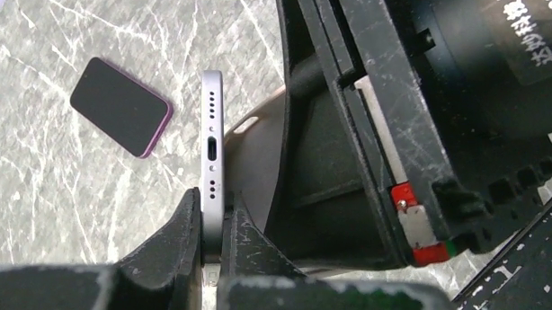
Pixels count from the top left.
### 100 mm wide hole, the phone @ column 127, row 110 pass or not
Yes

